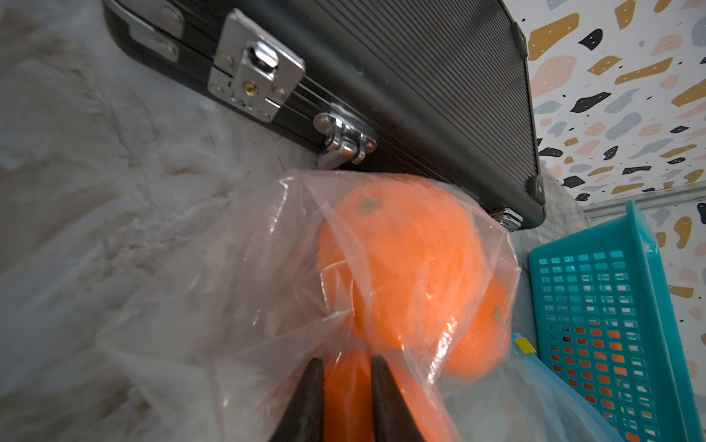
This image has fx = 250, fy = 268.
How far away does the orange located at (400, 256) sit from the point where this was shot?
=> Approx. 89 mm
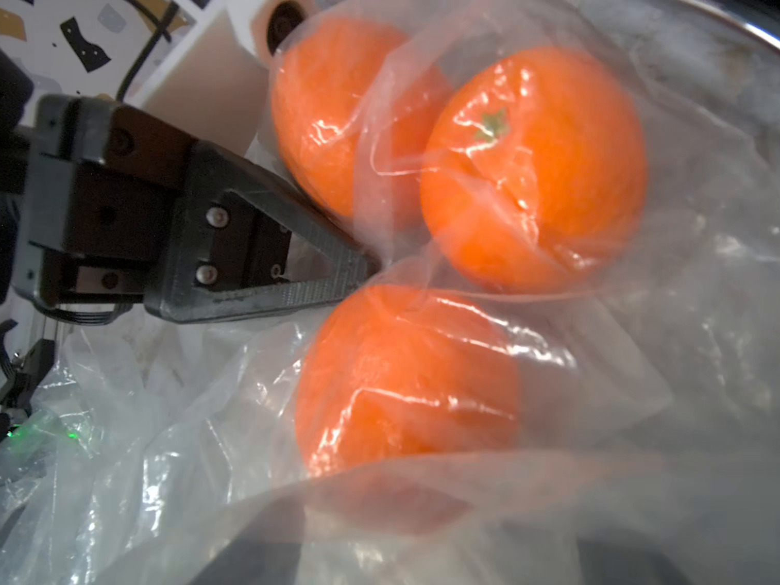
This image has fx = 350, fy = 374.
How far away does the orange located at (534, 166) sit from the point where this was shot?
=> Approx. 87 mm
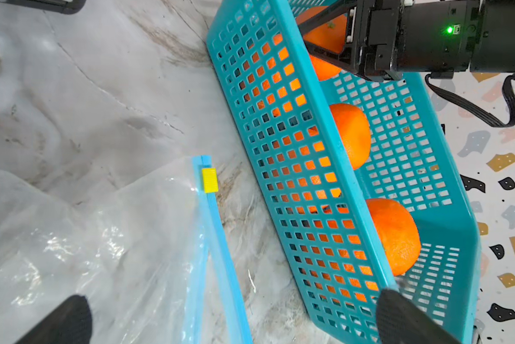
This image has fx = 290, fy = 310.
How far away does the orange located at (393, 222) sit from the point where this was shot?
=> Approx. 283 mm
